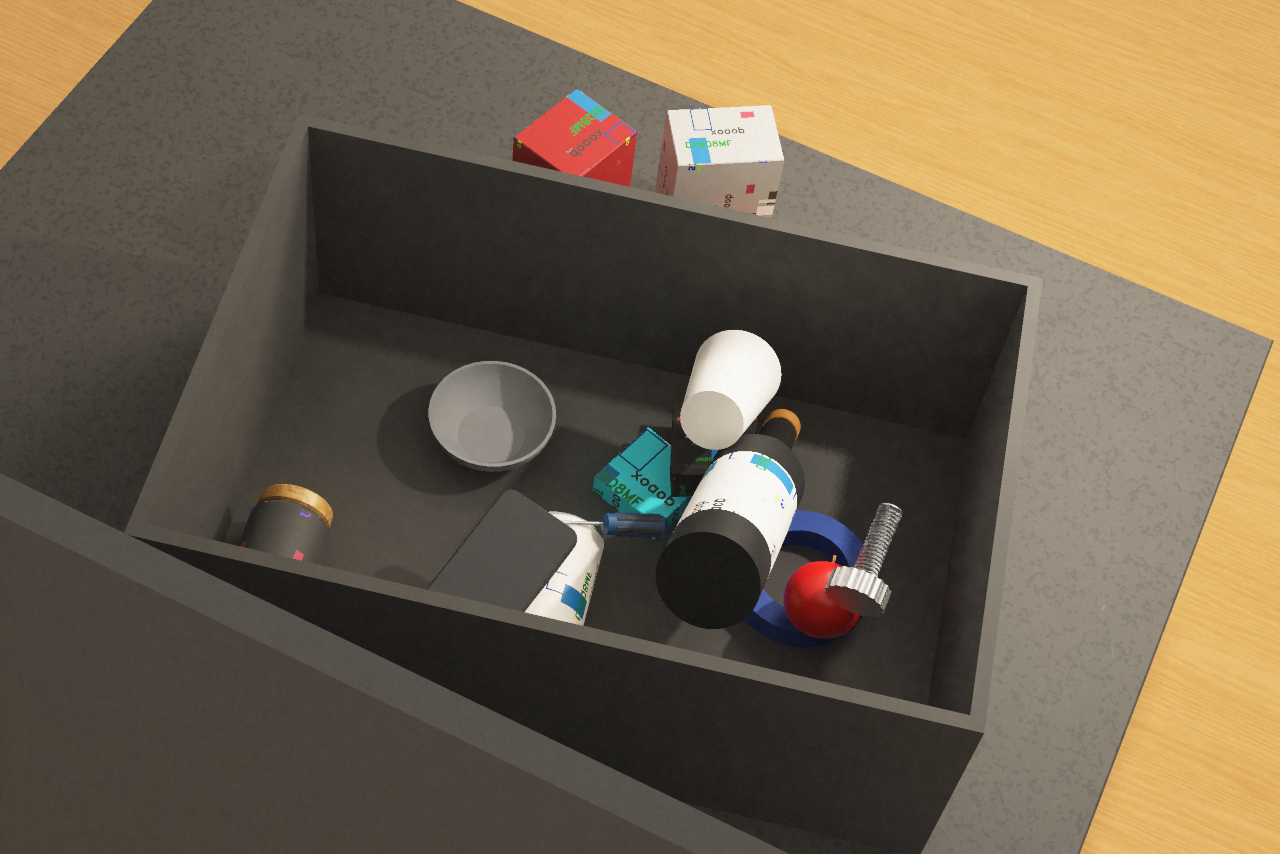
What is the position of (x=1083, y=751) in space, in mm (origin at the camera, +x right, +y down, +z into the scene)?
(350, 256, 1633)

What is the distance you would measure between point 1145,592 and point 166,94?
993 mm

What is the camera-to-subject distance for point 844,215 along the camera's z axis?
6.291ft

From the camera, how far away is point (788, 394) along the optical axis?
1788 millimetres

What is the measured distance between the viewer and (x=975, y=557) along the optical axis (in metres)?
1.552

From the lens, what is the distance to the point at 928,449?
1776 millimetres

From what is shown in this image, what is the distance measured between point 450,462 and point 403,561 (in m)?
0.102

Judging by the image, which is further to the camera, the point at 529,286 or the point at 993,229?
the point at 993,229

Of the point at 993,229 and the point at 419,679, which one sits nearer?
the point at 419,679

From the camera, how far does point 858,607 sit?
62.03 inches

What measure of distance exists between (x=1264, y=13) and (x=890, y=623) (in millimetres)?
1882

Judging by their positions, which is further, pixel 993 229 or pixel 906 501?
pixel 993 229

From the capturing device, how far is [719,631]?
65.37 inches

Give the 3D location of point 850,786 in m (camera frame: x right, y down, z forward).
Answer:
(0.152, 0.260, 1.497)

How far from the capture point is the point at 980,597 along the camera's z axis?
58.10 inches

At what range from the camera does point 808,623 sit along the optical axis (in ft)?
5.249

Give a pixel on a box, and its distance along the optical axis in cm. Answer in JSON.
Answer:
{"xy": [641, 479], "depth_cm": 170.5}

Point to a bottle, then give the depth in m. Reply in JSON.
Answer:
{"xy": [733, 527], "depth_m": 1.457}

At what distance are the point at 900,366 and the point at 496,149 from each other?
455 mm
